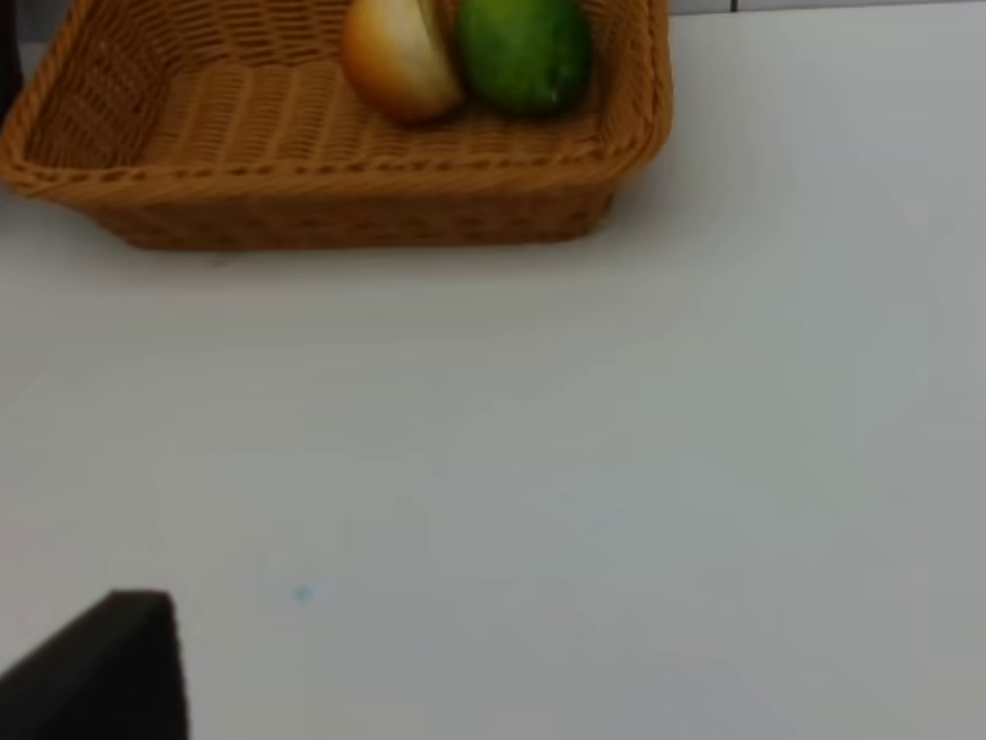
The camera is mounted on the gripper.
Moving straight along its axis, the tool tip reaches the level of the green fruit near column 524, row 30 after 436 mm.
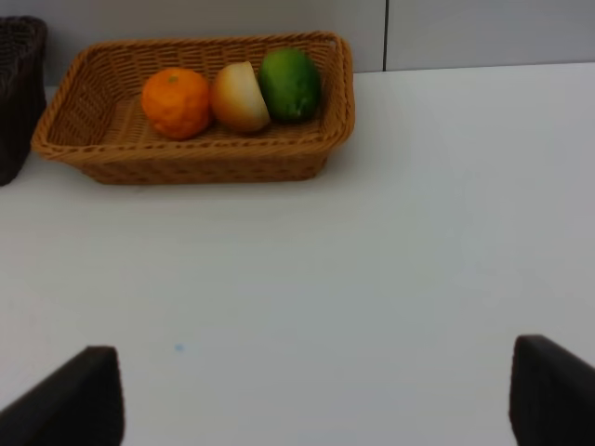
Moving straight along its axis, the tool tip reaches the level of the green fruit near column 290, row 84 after 435 mm.
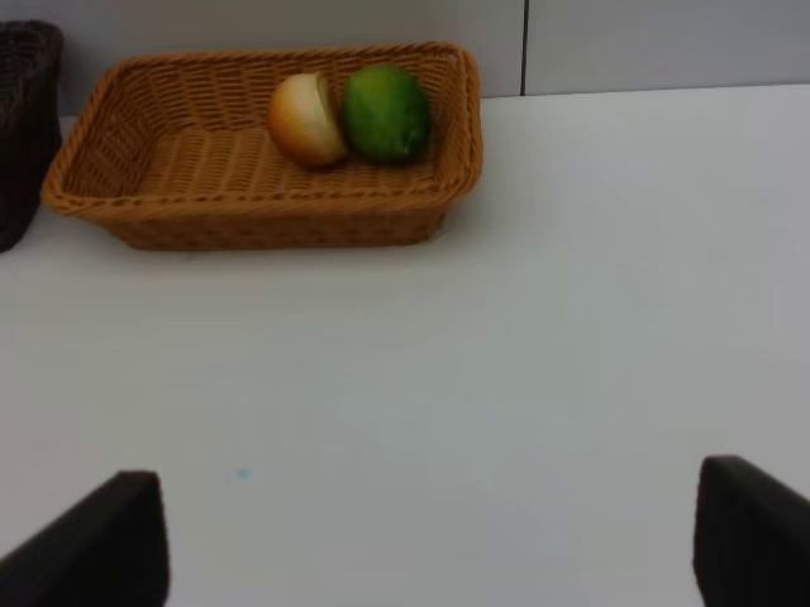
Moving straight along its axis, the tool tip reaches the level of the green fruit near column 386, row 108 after 436 mm.
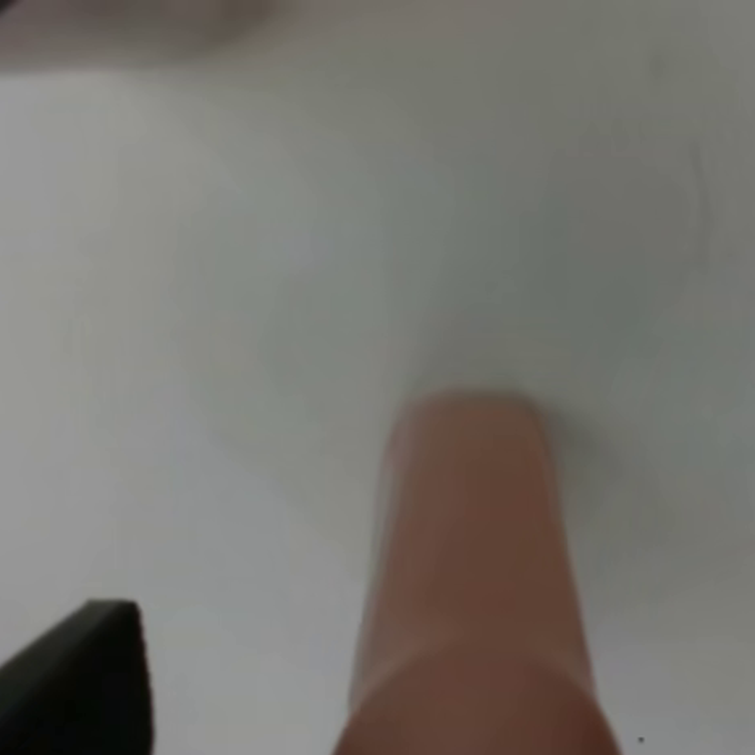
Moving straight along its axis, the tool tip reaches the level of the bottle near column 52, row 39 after 60 mm.
